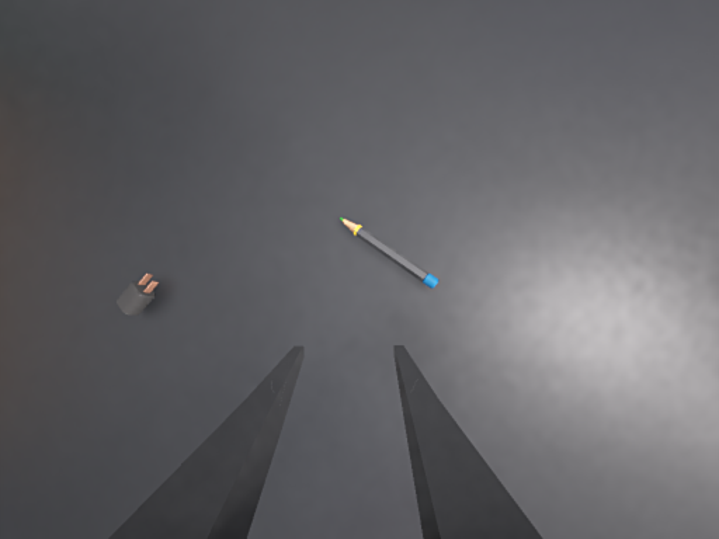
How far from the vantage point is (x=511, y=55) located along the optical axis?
0.240 m

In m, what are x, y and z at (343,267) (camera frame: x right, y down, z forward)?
(-0.016, -0.002, 0.252)

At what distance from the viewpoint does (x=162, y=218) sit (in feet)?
1.034

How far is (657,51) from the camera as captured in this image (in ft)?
0.694

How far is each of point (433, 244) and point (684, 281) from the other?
0.179 metres

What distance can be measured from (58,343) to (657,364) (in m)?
0.615

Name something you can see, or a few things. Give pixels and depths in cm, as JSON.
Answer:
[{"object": "charger", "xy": [136, 296], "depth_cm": 28.4}, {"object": "pencil", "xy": [392, 254], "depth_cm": 23.2}]

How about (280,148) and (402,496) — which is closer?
(402,496)

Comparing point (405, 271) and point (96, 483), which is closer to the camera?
point (405, 271)

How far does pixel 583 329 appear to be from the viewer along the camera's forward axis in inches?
7.85

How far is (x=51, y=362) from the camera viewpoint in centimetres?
32.8

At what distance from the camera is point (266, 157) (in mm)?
290

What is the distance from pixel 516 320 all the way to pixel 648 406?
0.326 feet

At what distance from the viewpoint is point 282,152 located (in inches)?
11.25

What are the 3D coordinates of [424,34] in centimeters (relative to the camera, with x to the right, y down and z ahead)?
(6.6, -23.9, 26.3)

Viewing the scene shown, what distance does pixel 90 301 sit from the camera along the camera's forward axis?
1.069 ft

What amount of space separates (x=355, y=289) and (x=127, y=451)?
312 millimetres

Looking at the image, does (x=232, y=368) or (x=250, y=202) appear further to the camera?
(x=250, y=202)
